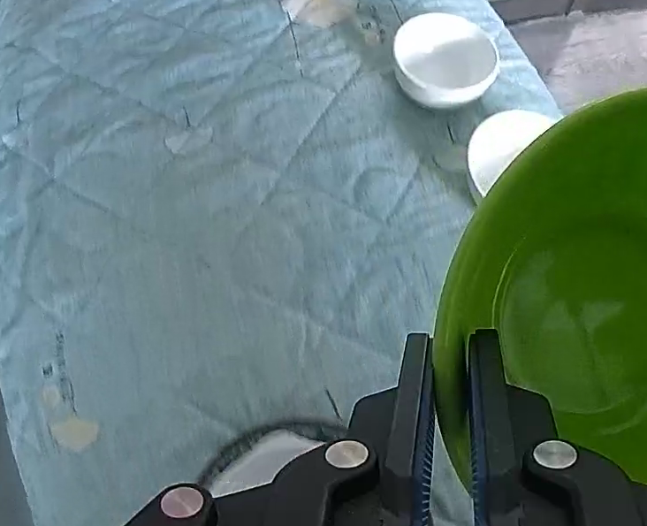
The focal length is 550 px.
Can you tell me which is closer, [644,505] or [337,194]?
[644,505]

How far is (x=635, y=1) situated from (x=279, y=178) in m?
1.369

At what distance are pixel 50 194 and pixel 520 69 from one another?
0.503 m

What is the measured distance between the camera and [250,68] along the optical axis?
0.536 m

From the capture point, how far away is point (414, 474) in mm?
81

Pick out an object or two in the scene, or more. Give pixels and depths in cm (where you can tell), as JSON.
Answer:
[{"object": "white dish", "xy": [271, 468]}, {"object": "green plate", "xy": [643, 291], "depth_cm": 14.4}]

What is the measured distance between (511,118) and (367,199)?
0.150 meters

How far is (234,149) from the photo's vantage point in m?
0.501

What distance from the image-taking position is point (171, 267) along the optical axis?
1.516ft

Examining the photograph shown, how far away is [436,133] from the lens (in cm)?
49.9

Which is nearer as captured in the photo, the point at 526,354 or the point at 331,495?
the point at 331,495

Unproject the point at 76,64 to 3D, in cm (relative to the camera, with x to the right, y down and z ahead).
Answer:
(-29.4, -21.1, 54.8)

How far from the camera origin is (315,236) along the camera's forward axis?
0.466 metres

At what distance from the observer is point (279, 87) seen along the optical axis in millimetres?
525

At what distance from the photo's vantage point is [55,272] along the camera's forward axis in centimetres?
46.1

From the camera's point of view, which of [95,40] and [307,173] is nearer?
[307,173]

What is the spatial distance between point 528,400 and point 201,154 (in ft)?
1.484

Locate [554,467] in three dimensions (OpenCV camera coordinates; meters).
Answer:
(0.033, 0.031, 0.072)
